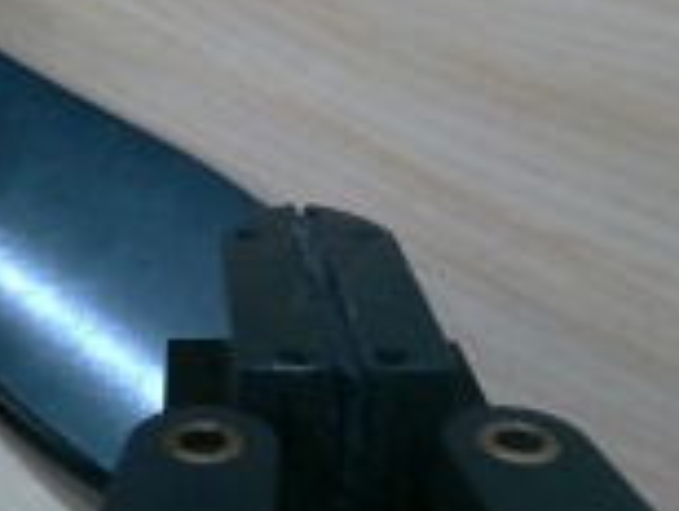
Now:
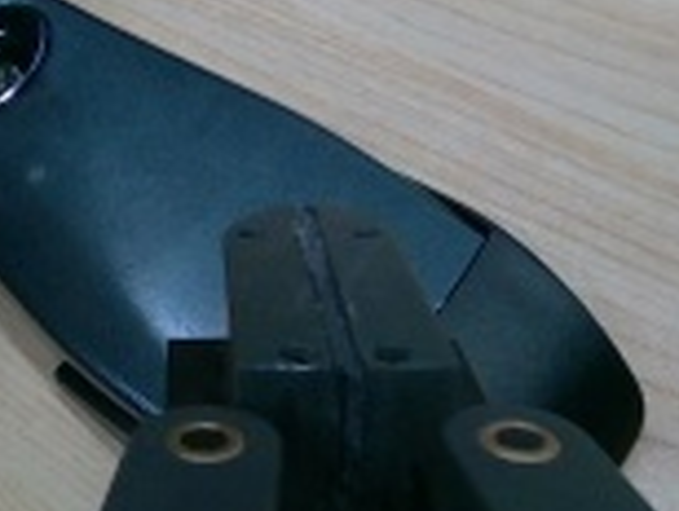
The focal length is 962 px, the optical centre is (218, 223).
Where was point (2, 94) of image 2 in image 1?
out of view
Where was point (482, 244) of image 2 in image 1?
hidden
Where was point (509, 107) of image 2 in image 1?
[388, 153]
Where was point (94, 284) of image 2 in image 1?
[5, 310]
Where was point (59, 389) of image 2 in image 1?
out of view
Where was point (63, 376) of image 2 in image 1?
out of view
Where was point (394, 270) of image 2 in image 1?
on the gripper
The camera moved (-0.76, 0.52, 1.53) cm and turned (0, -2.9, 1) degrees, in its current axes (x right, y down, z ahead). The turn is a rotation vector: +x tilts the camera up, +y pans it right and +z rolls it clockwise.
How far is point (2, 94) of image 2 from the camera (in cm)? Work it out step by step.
In image 1: out of view, so can't triangulate
Depth by eye ≈ 14.8 cm
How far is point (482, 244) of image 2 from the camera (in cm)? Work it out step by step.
In image 1: hidden, so can't triangulate
Depth by eye ≈ 11.8 cm
